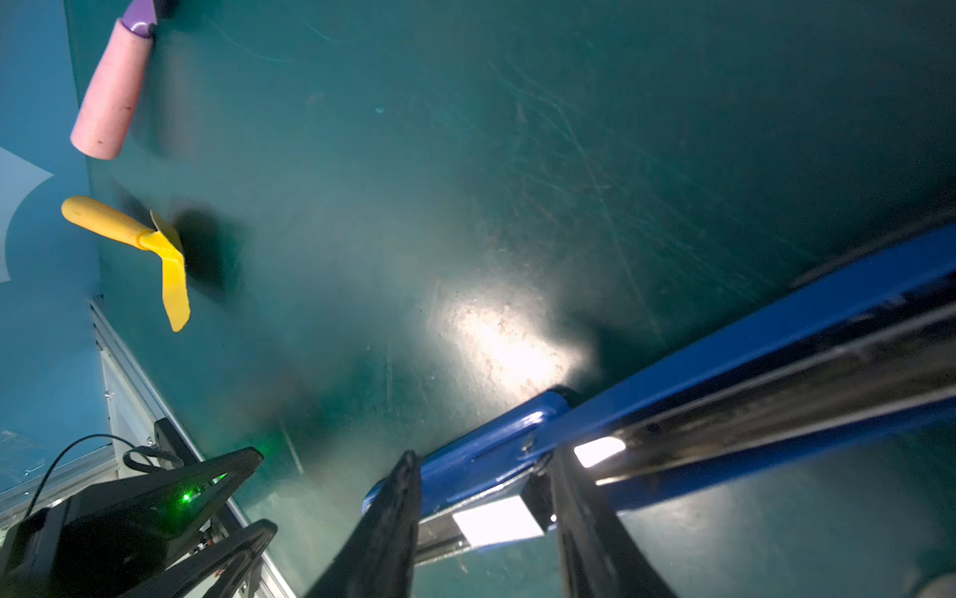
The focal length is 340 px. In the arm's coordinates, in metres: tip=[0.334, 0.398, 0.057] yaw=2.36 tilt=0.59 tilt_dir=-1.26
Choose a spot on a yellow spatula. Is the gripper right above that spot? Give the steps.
Yellow spatula: pixel (91, 215)
Where the gripper would land: (529, 396)
Error right in the image: about -0.396 m
Error up in the image: about 0.055 m
Image right, in the arm's axes = (cos(yaw), sin(yaw)) = (cos(2.36), sin(2.36)) = (-0.710, 0.704)
Image up, in the arm's axes = (-sin(yaw), cos(yaw)) = (-0.704, -0.710)
Move = error right * image right + error up * image up = -0.396 * (-0.710, 0.704) + 0.055 * (-0.704, -0.710) = (0.242, -0.318) m
Goal = tip + move = (0.334, 0.398) + (0.242, -0.318) = (0.576, 0.080) m
Length of the move = sqrt(0.242^2 + (-0.318)^2) = 0.400 m
Lined up (within 0.02 m)? 0.400 >= 0.02, so no
